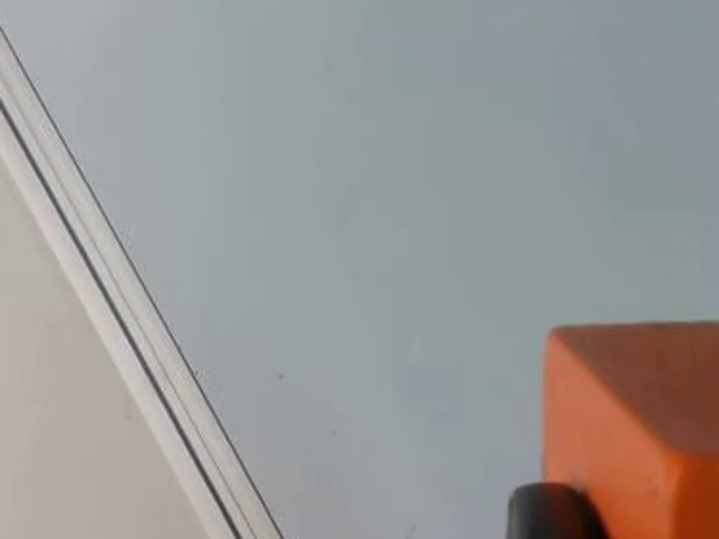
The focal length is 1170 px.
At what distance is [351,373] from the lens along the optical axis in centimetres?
32.8

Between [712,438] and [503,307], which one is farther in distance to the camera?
[503,307]

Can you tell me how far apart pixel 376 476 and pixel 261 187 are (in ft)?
0.287

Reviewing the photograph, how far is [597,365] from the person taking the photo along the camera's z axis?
126 millimetres

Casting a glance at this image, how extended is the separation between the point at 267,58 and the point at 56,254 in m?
0.082

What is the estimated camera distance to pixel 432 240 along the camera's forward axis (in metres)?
0.331

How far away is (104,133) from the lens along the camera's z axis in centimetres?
34.0

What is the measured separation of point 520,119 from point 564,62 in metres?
0.021

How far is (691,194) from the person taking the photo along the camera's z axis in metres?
0.329

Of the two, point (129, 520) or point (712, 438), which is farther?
point (129, 520)

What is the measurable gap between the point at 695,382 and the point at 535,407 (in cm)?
21.2

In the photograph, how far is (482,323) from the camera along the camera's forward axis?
0.328 m

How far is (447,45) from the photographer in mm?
337

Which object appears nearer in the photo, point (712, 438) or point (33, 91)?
point (712, 438)

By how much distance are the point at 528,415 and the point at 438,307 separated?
39 millimetres

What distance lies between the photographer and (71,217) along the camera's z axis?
338 mm

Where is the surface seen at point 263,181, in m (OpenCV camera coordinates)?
(-0.027, -0.025, 0.335)

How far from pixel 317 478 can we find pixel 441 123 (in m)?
0.106

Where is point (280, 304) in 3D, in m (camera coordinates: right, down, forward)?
(-0.022, 0.010, 0.331)

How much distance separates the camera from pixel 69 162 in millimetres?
339

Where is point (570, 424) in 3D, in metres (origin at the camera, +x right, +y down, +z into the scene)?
(0.023, 0.017, 0.130)
